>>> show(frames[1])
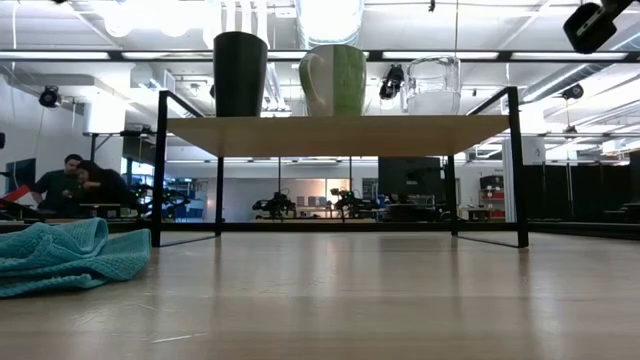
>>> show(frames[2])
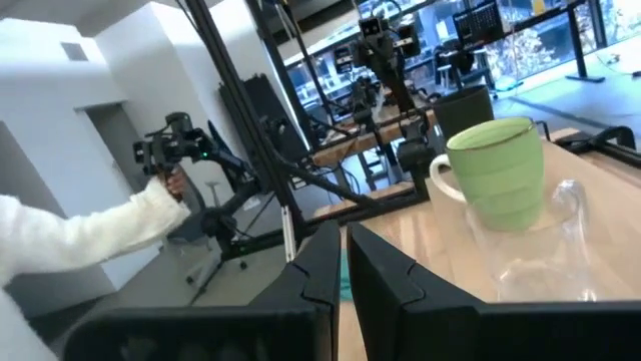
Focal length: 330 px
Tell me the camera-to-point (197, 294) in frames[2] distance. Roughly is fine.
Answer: Close to 2.6 meters.
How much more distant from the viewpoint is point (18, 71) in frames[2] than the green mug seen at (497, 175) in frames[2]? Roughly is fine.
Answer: I'd say 2.8 meters.
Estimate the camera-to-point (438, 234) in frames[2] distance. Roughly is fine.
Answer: It's roughly 0.7 meters from the lens.
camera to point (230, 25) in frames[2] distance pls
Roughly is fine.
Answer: Close to 3.8 meters.
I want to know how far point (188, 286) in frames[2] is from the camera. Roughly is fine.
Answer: Approximately 2.8 meters.
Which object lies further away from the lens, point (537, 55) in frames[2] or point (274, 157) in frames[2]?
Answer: Point (537, 55) in frames[2] is deeper.
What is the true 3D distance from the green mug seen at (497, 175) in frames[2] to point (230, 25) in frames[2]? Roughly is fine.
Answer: roughly 4.1 meters
